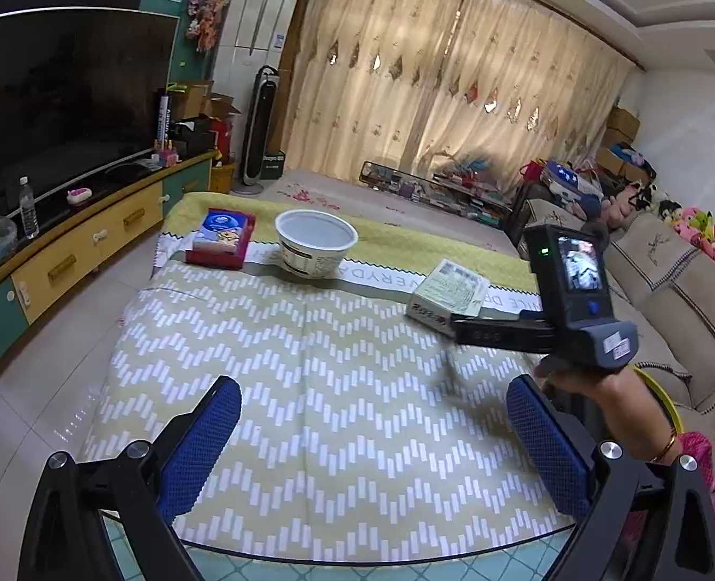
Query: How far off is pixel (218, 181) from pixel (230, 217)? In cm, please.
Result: 196.5 cm
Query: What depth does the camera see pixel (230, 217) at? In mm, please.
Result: 381 mm
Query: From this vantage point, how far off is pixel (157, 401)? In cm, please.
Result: 20.0 cm
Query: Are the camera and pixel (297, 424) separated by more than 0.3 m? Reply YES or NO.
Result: NO
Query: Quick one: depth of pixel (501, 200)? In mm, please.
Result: 2531 mm
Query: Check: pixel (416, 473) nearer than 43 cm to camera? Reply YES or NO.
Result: YES
